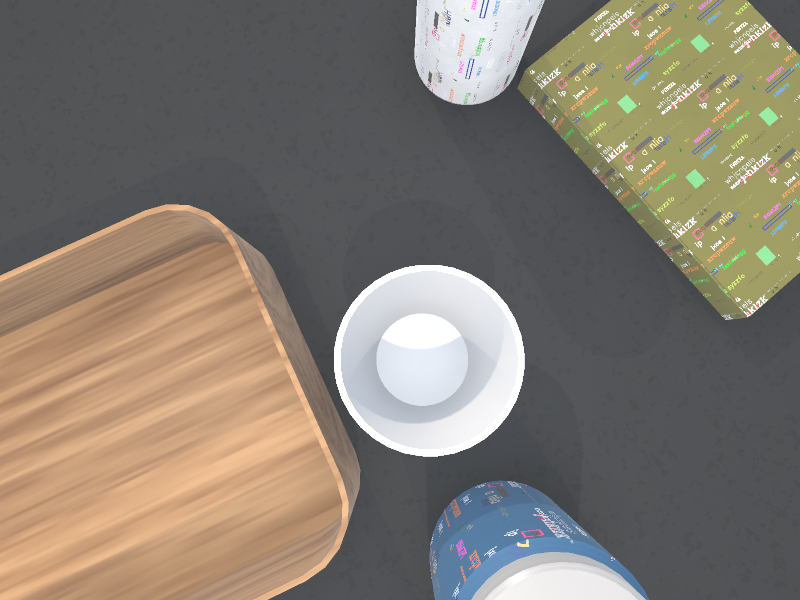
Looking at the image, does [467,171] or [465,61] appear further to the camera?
[467,171]

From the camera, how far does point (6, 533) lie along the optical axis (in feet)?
1.083

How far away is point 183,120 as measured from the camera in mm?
360

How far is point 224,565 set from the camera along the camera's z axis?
0.328 m

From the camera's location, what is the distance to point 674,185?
332 millimetres

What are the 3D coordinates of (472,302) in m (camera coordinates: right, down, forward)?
(0.037, 0.001, 0.287)

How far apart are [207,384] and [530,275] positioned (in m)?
0.207

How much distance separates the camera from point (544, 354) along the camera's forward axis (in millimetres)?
344

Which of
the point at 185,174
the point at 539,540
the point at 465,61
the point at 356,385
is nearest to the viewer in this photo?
the point at 539,540

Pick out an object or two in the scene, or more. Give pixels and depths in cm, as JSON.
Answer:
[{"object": "cup", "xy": [429, 360], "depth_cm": 34.0}]

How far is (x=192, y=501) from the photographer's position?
33.2 centimetres

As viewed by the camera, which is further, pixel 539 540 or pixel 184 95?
pixel 184 95

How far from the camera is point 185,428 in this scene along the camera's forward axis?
33.6 cm

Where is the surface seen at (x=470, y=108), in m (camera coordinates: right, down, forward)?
(0.045, -0.122, 0.361)

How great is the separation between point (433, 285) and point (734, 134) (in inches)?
8.19

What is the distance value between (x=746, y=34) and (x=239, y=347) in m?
0.359

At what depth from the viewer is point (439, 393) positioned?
0.338 meters

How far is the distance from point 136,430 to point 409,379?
0.165 meters
